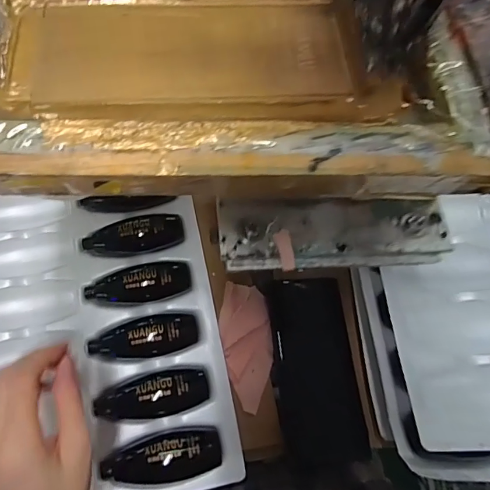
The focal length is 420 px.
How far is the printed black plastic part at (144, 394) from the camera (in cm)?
37.7
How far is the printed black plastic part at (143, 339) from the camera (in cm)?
39.4
